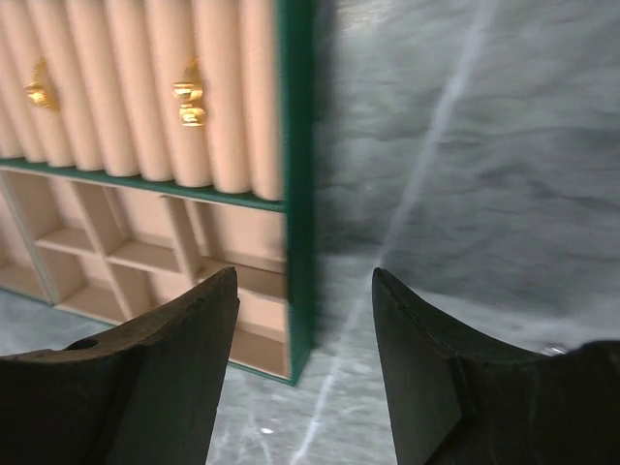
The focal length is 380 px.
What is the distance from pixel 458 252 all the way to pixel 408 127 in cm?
4.9

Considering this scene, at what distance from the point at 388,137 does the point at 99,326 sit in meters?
0.231

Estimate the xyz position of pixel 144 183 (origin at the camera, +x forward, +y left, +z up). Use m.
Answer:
(0.146, 0.066, 0.018)

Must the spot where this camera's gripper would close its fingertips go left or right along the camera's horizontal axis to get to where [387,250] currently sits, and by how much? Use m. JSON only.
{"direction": "right", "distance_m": 0.033}

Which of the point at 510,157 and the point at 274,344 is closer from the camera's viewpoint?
the point at 510,157

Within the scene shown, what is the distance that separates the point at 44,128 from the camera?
153mm

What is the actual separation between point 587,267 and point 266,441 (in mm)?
212

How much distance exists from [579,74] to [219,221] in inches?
5.31

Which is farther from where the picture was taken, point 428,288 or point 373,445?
point 373,445

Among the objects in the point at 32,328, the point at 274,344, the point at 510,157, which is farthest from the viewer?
the point at 32,328

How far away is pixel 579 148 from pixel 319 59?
8.3cm

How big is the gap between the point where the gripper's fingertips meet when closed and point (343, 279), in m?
0.021

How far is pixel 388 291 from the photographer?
4.63 inches

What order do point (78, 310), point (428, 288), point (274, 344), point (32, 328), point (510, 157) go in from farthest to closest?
point (32, 328), point (78, 310), point (274, 344), point (428, 288), point (510, 157)

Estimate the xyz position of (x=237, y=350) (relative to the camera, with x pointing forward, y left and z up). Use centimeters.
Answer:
(18.2, 3.8, -5.7)

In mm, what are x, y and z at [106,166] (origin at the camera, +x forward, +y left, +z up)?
(152, 85, 26)

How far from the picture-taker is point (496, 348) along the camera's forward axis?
0.240 feet

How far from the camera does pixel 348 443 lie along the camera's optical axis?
0.703ft

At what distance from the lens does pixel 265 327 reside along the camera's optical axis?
0.607ft

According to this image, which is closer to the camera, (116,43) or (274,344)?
(116,43)

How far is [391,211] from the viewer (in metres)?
0.139

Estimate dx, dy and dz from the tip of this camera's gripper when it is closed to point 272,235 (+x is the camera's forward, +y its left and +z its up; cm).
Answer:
(0.8, 1.3, 1.6)

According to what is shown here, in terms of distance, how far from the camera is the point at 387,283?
0.411 ft

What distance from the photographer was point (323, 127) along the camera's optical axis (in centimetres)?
13.3

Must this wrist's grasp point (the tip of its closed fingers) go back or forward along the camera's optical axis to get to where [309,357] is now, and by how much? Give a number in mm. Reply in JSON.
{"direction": "forward", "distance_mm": 39}

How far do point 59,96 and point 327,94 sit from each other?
0.101 m

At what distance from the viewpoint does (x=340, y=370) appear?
0.188m
